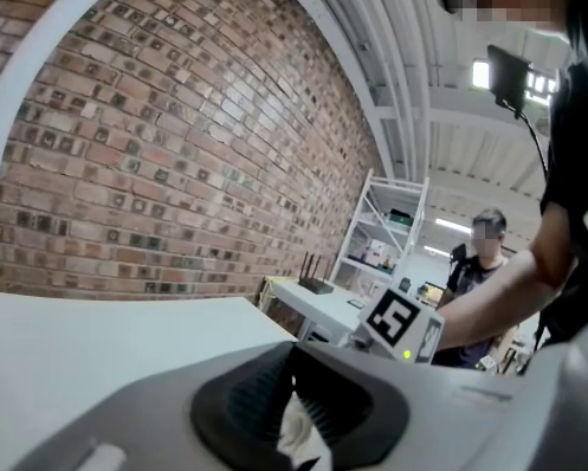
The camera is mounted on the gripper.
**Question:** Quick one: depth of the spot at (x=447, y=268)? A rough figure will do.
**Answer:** Somewhere near 117 inches.

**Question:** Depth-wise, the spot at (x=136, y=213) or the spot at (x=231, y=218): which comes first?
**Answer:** It's the spot at (x=136, y=213).

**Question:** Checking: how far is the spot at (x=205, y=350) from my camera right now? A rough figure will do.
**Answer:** Around 11 inches.

